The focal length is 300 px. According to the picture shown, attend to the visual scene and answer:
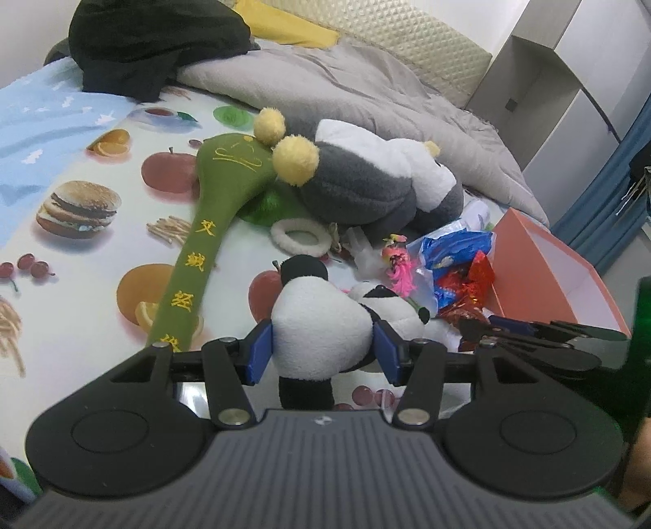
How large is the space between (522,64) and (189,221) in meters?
2.406

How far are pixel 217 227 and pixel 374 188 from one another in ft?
0.544

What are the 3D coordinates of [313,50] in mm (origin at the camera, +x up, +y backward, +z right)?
(812, -1007, -47)

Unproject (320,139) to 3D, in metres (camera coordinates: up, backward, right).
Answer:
(0.136, -0.341, -0.006)

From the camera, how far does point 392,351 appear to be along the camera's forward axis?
11.1cm

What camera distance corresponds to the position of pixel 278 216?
359 millimetres

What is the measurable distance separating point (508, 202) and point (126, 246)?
0.914 m

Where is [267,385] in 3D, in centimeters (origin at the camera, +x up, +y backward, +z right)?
(-9.8, -21.5, -4.3)

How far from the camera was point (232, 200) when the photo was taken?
0.958 feet

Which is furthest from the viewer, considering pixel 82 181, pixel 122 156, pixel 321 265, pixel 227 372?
pixel 122 156

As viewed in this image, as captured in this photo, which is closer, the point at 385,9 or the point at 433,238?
the point at 433,238

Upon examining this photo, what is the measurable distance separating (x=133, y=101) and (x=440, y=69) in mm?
1882

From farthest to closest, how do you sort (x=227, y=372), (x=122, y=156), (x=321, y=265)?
(x=122, y=156)
(x=321, y=265)
(x=227, y=372)

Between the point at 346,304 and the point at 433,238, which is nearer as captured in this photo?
the point at 346,304

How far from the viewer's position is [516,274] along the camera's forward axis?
0.352 metres

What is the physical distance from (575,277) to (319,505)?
26.93 inches

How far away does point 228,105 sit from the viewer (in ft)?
1.708

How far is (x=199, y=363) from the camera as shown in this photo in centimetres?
9.0

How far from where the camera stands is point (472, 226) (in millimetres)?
447

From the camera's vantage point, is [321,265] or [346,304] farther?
[321,265]

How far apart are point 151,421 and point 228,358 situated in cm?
3.9

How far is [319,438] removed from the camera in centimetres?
5.4

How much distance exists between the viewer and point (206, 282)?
0.766 feet
